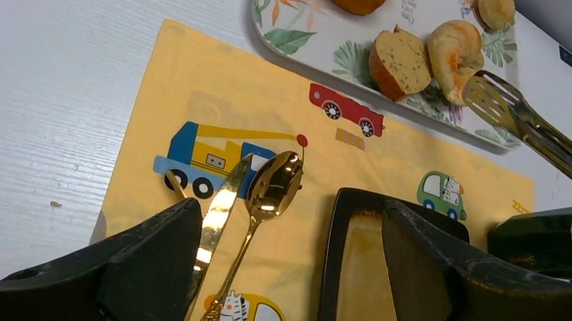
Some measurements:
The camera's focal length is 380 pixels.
| axial distance tip to the gold spoon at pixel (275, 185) | 11.3 centimeters |
| the green mug distance from fingertips | 39.3 centimeters |
| sideways offset of the gold spoon from fingertips | left by 2.0 centimeters |
